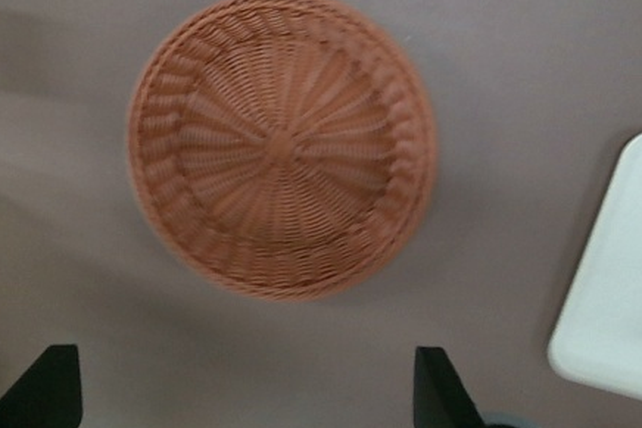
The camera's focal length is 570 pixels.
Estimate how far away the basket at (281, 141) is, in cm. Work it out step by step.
Physical size: about 29.0 cm
Opposite edges: (128, 146), (435, 146)
Size in the image = 435 - 128 = 307 px
Distance from the camera = focal length * physical size / size in the image = 570 * 29.0 / 307 = 53.8 cm
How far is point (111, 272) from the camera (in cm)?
64.5
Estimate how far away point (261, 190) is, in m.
0.59
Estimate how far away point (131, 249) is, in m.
0.64
